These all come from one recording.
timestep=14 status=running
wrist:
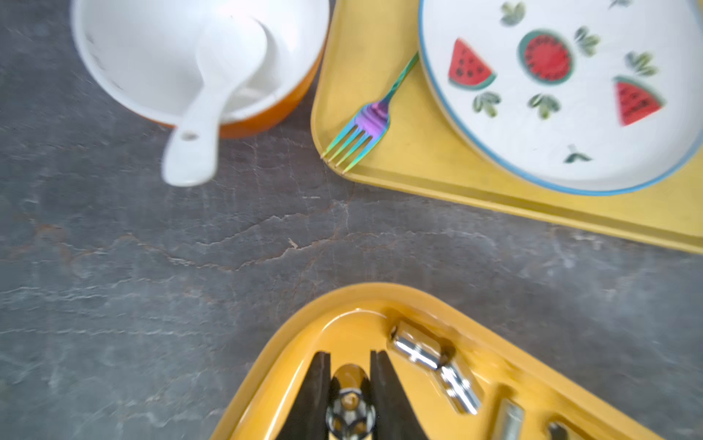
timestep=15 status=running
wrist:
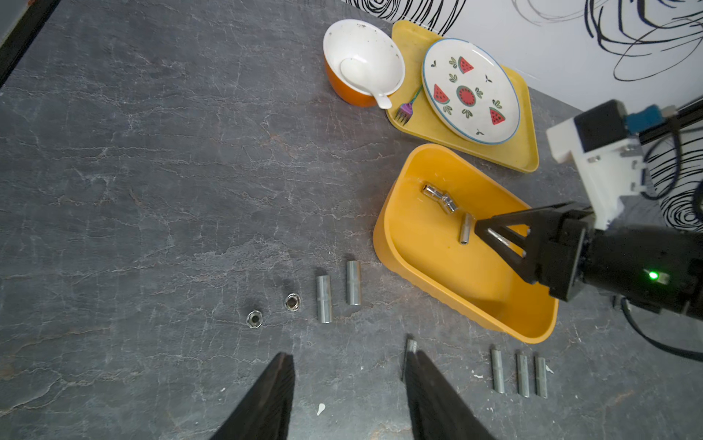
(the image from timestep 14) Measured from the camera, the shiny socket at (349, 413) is 70 millimetres away.
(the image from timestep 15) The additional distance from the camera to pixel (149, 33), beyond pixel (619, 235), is 116 millimetres.
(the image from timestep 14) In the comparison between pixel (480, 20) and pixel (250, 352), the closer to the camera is pixel (250, 352).
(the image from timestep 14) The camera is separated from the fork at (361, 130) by 163 millimetres.
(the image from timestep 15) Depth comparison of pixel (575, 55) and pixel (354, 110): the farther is pixel (575, 55).
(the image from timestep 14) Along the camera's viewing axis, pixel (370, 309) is 147 millimetres out.
